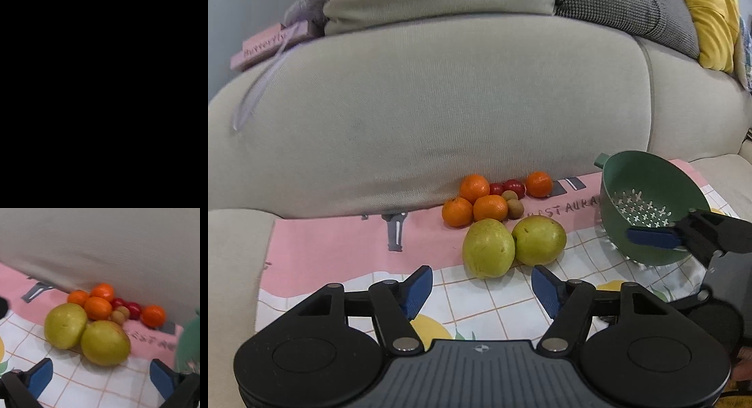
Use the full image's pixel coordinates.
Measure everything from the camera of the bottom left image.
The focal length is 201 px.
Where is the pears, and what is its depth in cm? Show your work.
Location: (65, 325)
Edge pixels: (55, 347), (73, 303)
Apparent size = √((73 - 55)² + (347 - 303)²) = 48 px
Real size ≈ 6.6 cm
Distance = focal length · real size / apparent size = 201 · 6.6 / 48 = 27.6 cm
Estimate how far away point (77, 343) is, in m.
0.276
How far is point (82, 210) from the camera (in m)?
0.355
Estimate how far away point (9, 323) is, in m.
0.302
